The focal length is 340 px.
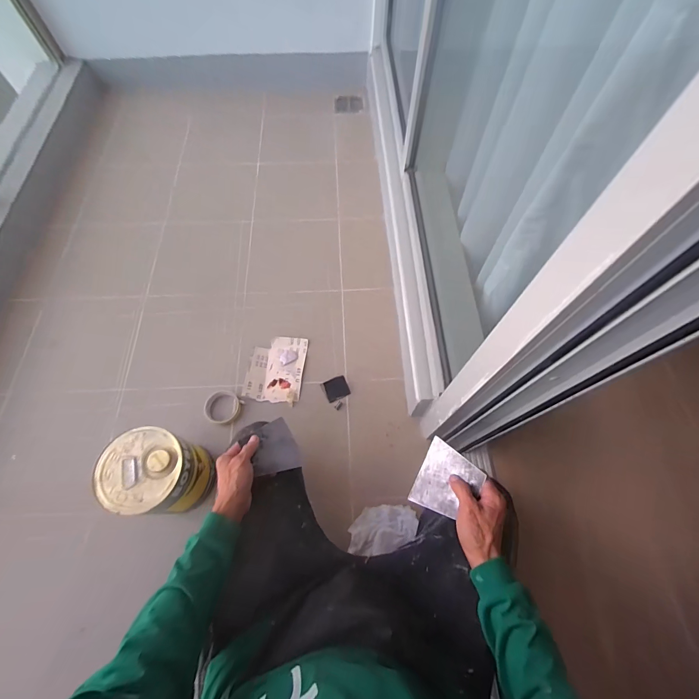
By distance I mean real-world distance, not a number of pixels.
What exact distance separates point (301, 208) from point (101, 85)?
953 mm

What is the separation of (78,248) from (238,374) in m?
0.672

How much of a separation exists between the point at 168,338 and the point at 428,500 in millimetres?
825

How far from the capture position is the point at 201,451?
2.489 feet

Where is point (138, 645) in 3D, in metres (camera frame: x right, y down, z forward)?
(-0.230, 0.321, 0.372)

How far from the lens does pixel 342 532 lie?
776 mm

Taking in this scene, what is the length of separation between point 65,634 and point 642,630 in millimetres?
1282

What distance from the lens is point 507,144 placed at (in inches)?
25.15

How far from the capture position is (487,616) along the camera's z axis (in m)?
0.419

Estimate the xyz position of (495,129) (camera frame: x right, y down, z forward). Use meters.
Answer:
(0.287, -0.434, 0.675)

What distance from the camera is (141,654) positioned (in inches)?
14.44

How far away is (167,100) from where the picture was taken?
1.365m

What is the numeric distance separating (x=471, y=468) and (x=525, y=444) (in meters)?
0.382

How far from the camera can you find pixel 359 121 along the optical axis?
1.423 metres

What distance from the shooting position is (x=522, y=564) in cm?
74.4

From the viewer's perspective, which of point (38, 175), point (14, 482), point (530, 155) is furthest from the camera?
point (38, 175)

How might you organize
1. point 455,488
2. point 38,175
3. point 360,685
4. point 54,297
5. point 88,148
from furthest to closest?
point 88,148, point 38,175, point 54,297, point 455,488, point 360,685

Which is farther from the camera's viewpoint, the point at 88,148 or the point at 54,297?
the point at 88,148

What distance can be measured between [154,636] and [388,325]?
2.960 ft

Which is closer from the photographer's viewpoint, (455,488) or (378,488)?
(455,488)

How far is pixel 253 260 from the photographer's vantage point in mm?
1099

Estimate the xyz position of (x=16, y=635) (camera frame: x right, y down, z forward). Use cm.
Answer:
(-77.8, 66.7, 80.0)

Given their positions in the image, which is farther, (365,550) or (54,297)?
(54,297)
